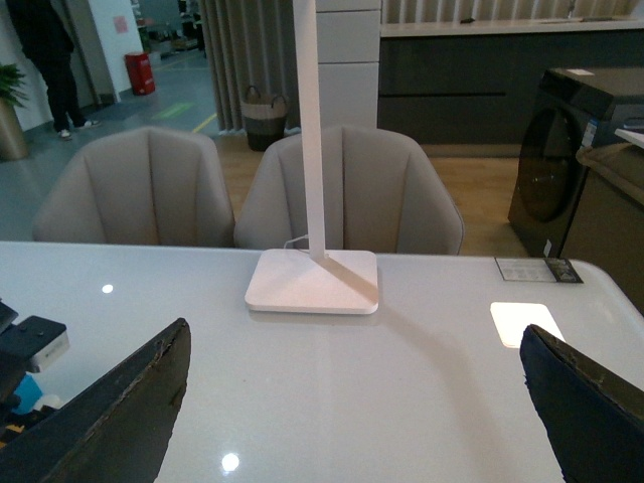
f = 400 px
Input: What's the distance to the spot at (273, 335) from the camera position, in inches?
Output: 24
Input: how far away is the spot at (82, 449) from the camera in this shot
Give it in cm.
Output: 6
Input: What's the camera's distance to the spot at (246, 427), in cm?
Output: 49
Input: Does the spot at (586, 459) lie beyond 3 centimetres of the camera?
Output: yes
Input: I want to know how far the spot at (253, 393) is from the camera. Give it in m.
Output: 0.53
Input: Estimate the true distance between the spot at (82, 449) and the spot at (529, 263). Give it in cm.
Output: 83
